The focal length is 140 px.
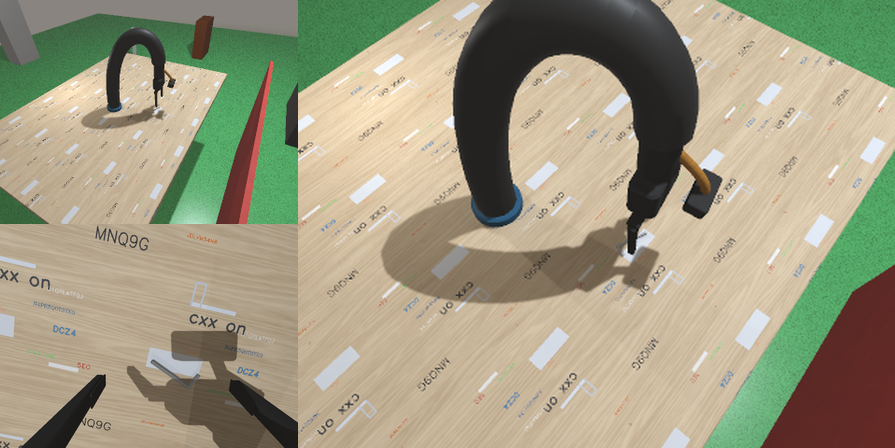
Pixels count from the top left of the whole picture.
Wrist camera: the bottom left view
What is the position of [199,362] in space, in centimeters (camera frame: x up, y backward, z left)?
(-3.2, -17.2, -6.1)

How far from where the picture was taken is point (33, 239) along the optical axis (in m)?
0.15

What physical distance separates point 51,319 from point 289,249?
0.27 metres

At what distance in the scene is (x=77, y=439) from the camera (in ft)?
0.64

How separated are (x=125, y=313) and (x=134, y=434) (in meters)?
0.16

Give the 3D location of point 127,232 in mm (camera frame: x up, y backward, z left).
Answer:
(106, -146, 22)

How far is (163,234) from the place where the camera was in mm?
146

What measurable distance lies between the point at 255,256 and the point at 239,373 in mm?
132

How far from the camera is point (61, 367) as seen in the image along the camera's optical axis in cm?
17.4

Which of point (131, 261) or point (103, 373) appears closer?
point (131, 261)

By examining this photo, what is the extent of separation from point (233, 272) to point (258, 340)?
3.32 inches

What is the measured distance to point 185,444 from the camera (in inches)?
7.64

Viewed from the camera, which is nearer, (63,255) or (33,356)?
(63,255)

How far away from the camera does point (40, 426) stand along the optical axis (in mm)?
190

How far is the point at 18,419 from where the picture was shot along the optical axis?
0.19 metres

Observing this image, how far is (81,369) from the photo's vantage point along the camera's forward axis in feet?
0.57
